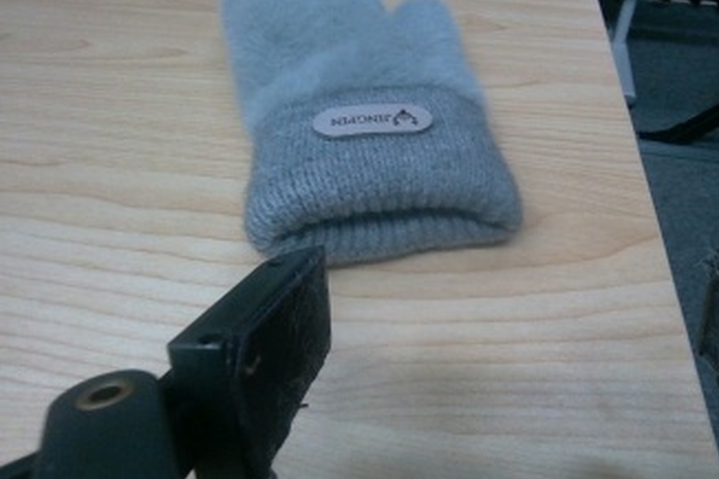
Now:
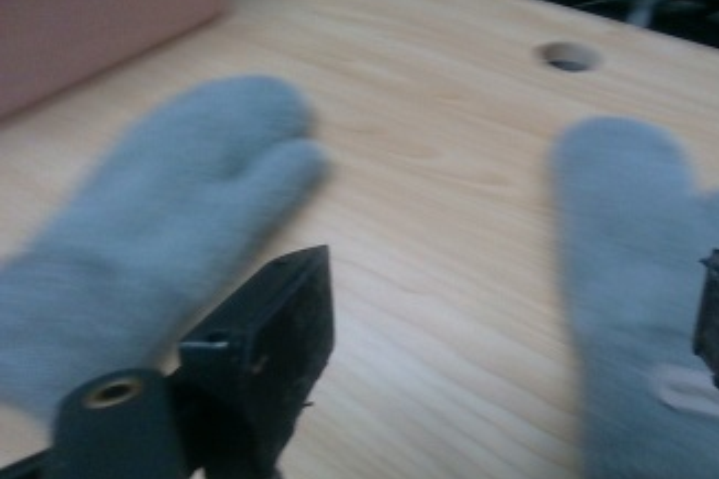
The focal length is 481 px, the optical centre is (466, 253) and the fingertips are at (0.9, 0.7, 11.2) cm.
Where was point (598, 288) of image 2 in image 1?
[269, 89]
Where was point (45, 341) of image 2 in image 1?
out of view
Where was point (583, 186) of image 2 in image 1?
[244, 4]
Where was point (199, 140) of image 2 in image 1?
out of view
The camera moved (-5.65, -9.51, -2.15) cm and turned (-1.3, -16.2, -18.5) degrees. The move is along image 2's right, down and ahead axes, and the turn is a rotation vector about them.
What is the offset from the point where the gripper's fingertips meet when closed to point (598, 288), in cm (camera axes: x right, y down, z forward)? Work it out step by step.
In image 1: (269, 89)
Lens distortion: small
With the camera's turn undone = (269, 89) rotated by (1.3, 16.2, 18.5) degrees = (471, 56)
Disparity in y = 56 - 288 = -232 px
Pixels from centre = 56 - 253 = -197 px
Depth = (focal length × move down - pixels from centre × move ahead) / disparity = (481 × (-9.51) - (-197) × (-2.15)) / (-232) = (-4574.31 - 423.55) / (-232) = -4997.86 / (-232) = 21.5 cm
Right of the camera = (x - centre x) × depth / focal length = (598 - 466) × 21.5 / 481 = 5.9 cm
Down from the camera = (y - centre y) × depth / focal length = (288 - 253) × 21.5 / 481 = 1.6 cm
Offset = (right, down, depth) - fingertips = (5.9, 1.6, 21.5) - (0.9, 0.7, 11.2) = (5.0, 0.9, 10.3) cm
Between the fingers? no
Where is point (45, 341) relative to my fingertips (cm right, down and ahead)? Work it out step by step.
In image 1: out of view, so can't triangulate
Estimated depth ≈ 17.6 cm
Right of the camera ≈ -15.6 cm
Down from the camera ≈ 3.2 cm
Offset = (right, down, depth) - fingertips = (-15.6, 3.2, 17.6) - (0.9, 0.7, 11.2) = (-16.5, 2.5, 6.4) cm
Between the fingers? no
